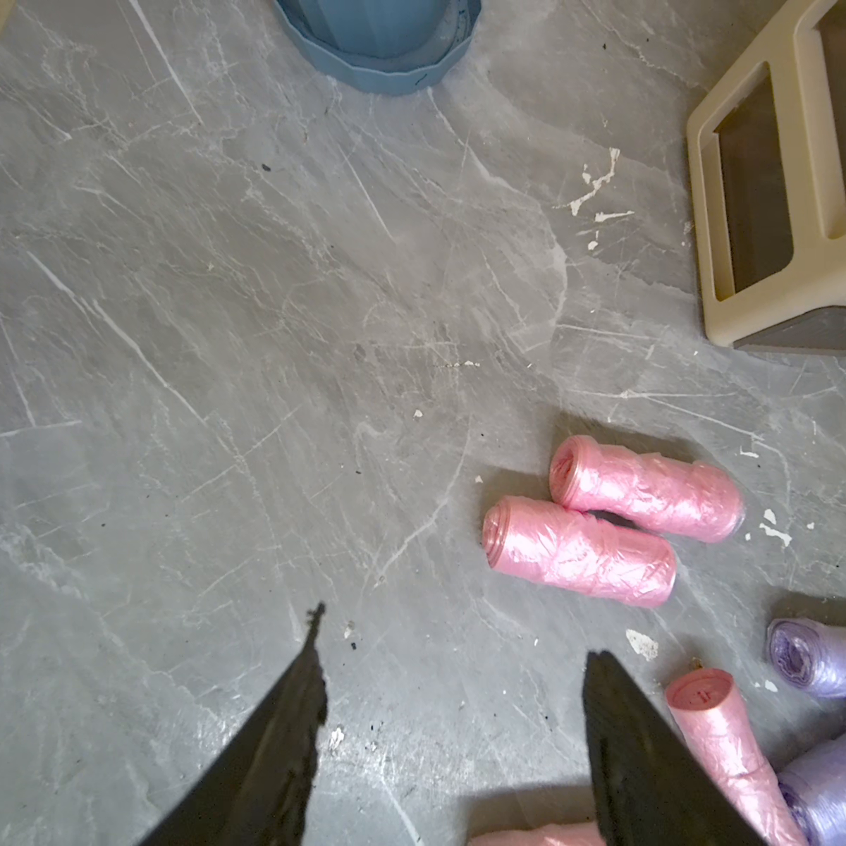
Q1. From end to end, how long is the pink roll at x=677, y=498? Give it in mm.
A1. 106 millimetres.

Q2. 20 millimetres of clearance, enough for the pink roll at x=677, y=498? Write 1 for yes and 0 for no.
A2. 0

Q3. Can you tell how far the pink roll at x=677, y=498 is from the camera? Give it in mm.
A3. 257 millimetres.

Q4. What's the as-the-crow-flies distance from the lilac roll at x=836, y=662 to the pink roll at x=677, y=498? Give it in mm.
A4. 122 millimetres.

